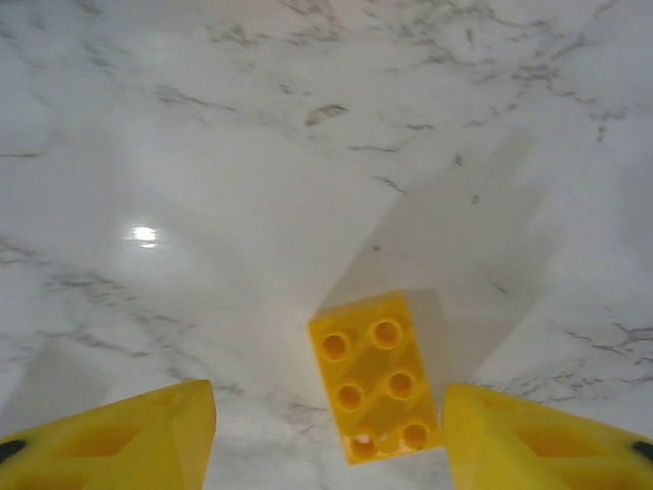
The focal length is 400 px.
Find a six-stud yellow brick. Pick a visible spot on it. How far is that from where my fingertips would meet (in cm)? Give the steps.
Where the fingertips would meet: at (328, 403), depth ≈ 9.3 cm
Six-stud yellow brick: at (380, 375), depth ≈ 12.3 cm
Forward = object depth − fingertip depth = 12.3 − 9.3 = 3.0 cm
Right of the fingertips ≈ 1.6 cm
Down from the fingertips ≈ 0.3 cm
Distance = √(forward² + right² + down²) = √(3.0² + 1.6² + 0.3²) = 3.4 cm
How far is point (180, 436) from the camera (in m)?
0.074
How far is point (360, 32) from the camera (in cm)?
13.7
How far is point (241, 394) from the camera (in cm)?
15.0
